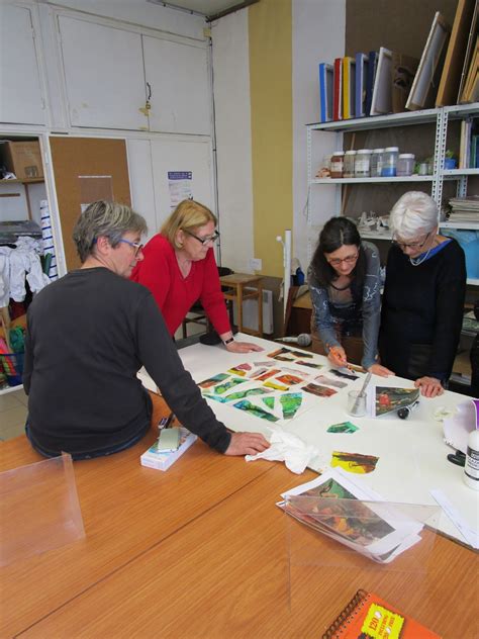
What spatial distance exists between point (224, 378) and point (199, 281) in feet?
1.70

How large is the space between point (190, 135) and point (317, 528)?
4.16 metres

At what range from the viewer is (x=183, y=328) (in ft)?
14.3

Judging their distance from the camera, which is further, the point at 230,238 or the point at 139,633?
the point at 230,238

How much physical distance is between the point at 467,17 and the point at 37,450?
9.48 ft

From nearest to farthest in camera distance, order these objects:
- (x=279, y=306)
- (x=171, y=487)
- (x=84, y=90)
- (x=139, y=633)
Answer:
(x=139, y=633)
(x=171, y=487)
(x=84, y=90)
(x=279, y=306)

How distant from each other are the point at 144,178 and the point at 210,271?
7.87 feet

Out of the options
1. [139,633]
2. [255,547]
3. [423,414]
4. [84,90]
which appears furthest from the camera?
[84,90]

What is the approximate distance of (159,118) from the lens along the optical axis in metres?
4.18

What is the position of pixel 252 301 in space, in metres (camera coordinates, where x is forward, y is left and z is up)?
(4.47, -0.12, 0.17)

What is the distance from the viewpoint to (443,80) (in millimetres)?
2463

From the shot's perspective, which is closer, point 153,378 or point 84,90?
point 153,378

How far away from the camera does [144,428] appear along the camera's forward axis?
142 cm

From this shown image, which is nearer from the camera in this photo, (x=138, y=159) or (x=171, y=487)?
(x=171, y=487)

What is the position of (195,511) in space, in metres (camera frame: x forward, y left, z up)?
(1.09, 0.11, -0.46)

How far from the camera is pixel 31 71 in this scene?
3338mm

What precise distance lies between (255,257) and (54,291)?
3415 millimetres

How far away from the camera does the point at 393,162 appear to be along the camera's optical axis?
9.53 ft

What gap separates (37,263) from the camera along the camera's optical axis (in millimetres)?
3639

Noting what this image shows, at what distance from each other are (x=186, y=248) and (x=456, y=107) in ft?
5.77

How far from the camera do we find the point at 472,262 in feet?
8.59

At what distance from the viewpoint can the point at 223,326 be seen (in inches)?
85.8

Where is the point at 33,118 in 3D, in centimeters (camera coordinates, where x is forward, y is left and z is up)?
(341, 155, 151)
